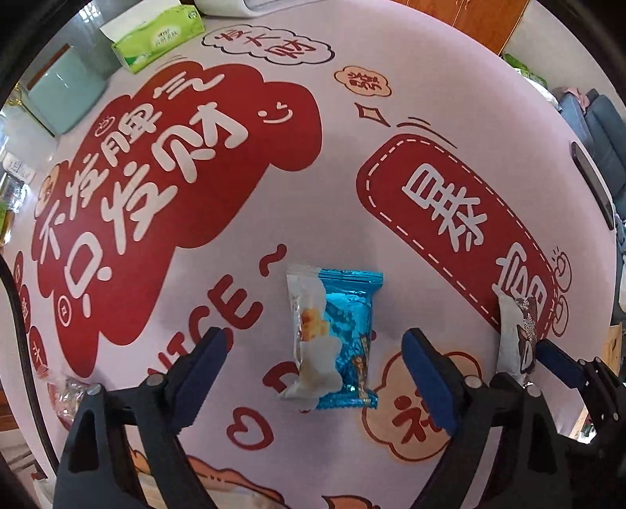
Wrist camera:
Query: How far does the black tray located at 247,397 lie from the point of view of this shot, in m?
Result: This photo doesn't show any black tray.
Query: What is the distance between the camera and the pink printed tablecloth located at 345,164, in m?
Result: Approximately 0.154 m
